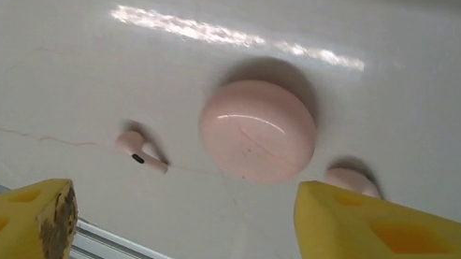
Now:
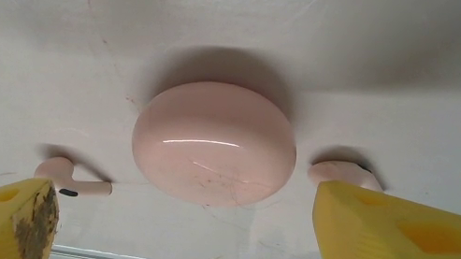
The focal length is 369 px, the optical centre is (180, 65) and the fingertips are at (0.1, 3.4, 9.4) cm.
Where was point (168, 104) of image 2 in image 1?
[232, 90]
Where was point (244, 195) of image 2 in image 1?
[272, 170]
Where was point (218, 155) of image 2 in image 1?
[260, 129]
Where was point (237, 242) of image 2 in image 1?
[253, 249]
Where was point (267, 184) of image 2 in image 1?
[291, 161]
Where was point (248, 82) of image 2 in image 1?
[290, 90]
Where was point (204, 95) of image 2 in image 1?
[258, 86]
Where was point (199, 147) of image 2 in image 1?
[248, 121]
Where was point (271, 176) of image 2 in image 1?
[295, 155]
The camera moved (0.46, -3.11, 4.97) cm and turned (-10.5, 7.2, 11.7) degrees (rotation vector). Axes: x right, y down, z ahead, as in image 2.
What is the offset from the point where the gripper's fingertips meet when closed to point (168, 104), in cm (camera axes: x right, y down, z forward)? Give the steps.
In image 1: (232, 90)
Lens distortion: small
With the camera's turn undone = (232, 90) rotated by (10.5, -7.2, -11.7) degrees = (183, 16)
Disparity in y = 16 - 104 = -88 px
Pixels from centre = 16 - 65 = -49 px
Depth = (focal length · move down - pixels from centre · move ahead) / disparity = (369 · (-3.11) - (-49) · 4.97) / (-88) = (-1147.59 - (-243.53)) / (-88) = -904.06 / (-88) = 10.3 cm
Right of the camera = (x - centre x) · depth / focal length = (168 - 180) · 10.3 / 369 = -0.3 cm
Down from the camera = (y - centre y) · depth / focal length = (104 - 65) · 10.3 / 369 = 1.1 cm
From the fingertips = (right, down, depth) - fingertips = (-0.3, 1.1, 10.3) - (0.1, 3.4, 9.4) = (-0.4, -2.3, 0.9) cm
Would the fingertips close on that exact spot? no
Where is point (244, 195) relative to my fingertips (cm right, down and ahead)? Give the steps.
In image 1: (272, 170)
Lens distortion: small
With the camera's turn undone = (272, 170) rotated by (10.5, -7.2, -11.7) degrees = (234, 84)
Disparity in y = 84 - 195 = -111 px
Pixels from centre = 84 - 65 = 19 px
Depth = (focal length · move down - pixels from centre · move ahead) / disparity = (369 · (-3.11) - 19 · 4.97) / (-111) = (-1147.59 - 94.43) / (-111) = -1242.02 / (-111) = 11.2 cm
Right of the camera = (x - centre x) · depth / focal length = (244 - 180) · 11.2 / 369 = 1.9 cm
Down from the camera = (y - centre y) · depth / focal length = (195 - 65) · 11.2 / 369 = 3.9 cm
From the fingertips = (right, down, depth) - fingertips = (1.9, 3.9, 11.2) - (0.1, 3.4, 9.4) = (1.8, 0.5, 1.8) cm
Would the fingertips close on that exact spot? maybe
